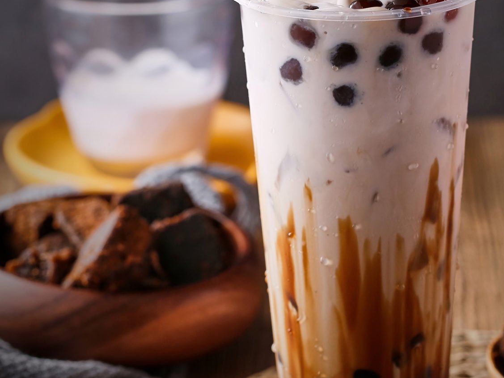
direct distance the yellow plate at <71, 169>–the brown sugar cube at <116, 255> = 21.5 centimeters
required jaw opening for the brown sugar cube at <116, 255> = 3.0 centimeters
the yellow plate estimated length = 13.7 centimeters
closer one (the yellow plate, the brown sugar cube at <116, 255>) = the brown sugar cube
